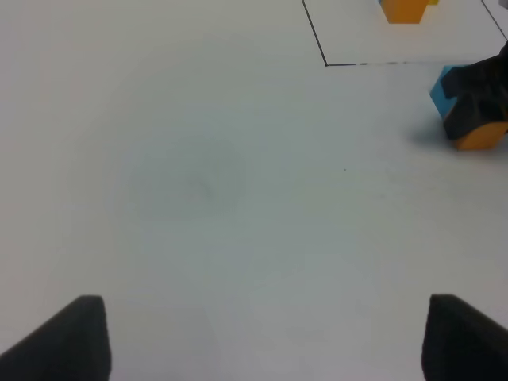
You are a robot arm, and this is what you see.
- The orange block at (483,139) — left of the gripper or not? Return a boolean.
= False
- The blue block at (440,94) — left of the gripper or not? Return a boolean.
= False
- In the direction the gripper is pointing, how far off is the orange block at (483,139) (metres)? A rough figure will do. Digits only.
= 0.35
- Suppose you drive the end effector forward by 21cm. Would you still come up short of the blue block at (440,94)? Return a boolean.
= True
